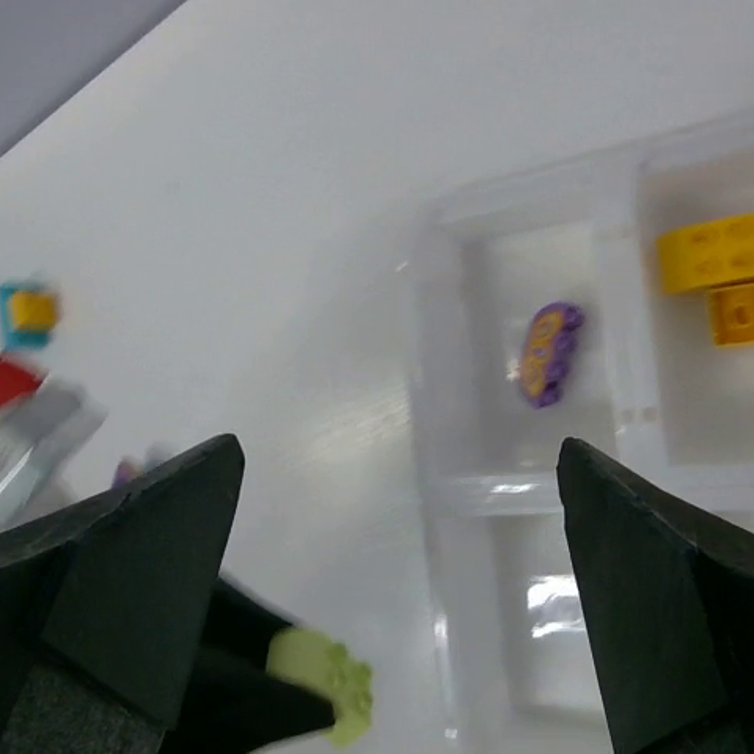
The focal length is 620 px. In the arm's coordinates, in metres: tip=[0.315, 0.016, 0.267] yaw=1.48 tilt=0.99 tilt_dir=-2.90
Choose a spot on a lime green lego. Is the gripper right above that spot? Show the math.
Lime green lego: pixel (303, 658)
Spot straight below the gripper: (602, 417)
Gap right in the picture ~ -0.097 m
Gap up in the picture ~ -0.102 m
Picture right, in the arm's axes = (cos(yaw), sin(yaw)) = (cos(1.48), sin(1.48)) = (0.091, 0.996)
Picture up, in the arm's axes = (-sin(yaw), cos(yaw)) = (-0.996, 0.091)
Move = gap right * picture right + gap up * picture up = -0.097 * (0.091, 0.996) + (-0.102) * (-0.996, 0.091) = (0.093, -0.106) m
New position = tip + move = (0.315, 0.016) + (0.093, -0.106) = (0.408, -0.090) m
Distance to move = sqrt(0.093**2 + (-0.106)**2) = 0.141 m
Lined up (within 0.02 m)? 0.141 >= 0.02, so no
